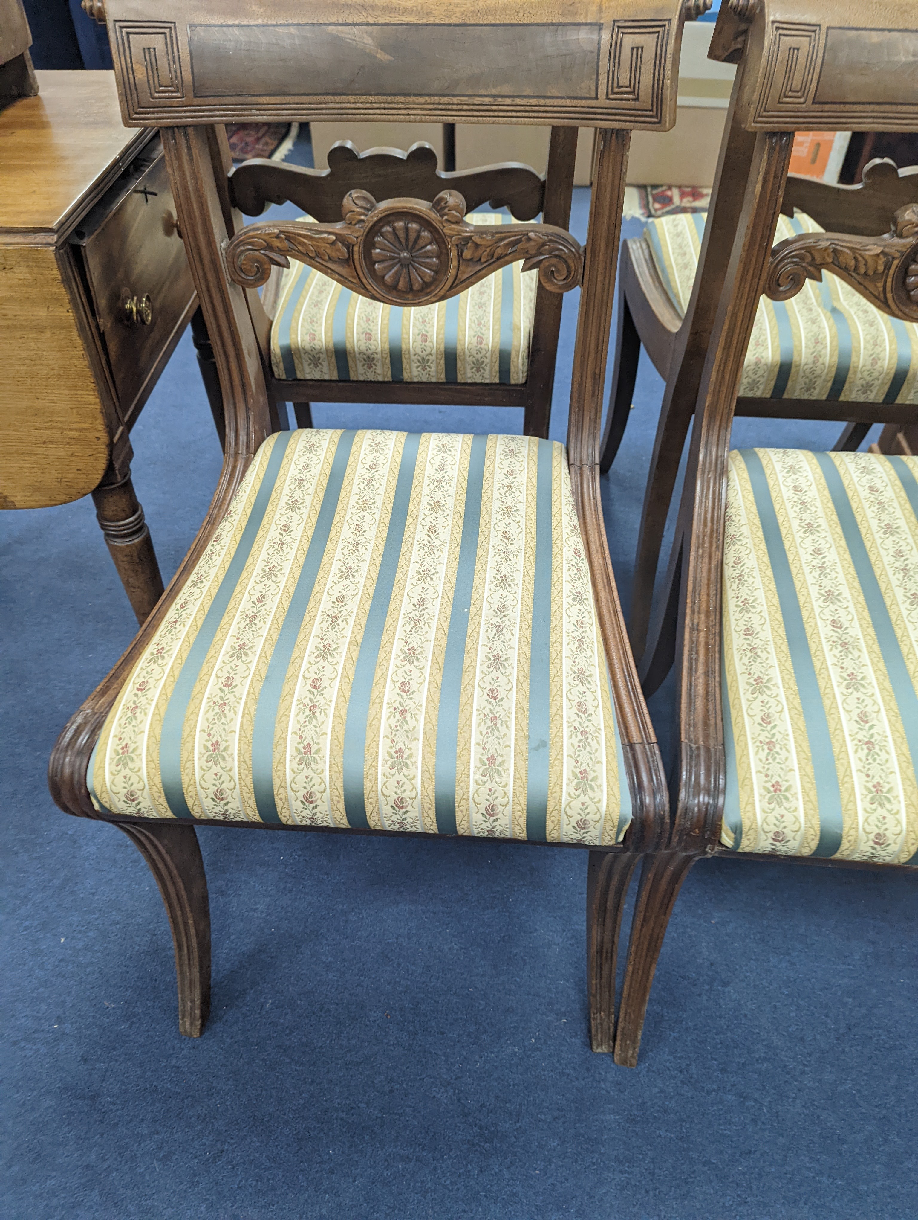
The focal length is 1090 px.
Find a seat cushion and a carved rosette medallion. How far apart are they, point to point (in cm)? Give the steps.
Seat cushion: at (379, 653), depth ~ 96.2 cm
Carved rosette medallion: at (406, 249), depth ~ 101.4 cm
Offset across the image ~ 37.3 cm
Depth offset = 101.4 - 96.2 = 5.2 cm
Total distance = sqrt(offset across the image**2 + depth offset**2) = sqrt(37.3**2 + 5.2**2) = 37.7 cm
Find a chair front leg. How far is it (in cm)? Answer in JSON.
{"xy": [646, 944], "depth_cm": 106.0}
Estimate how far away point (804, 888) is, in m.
1.32
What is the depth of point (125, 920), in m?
1.29
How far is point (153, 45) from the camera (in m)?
0.94
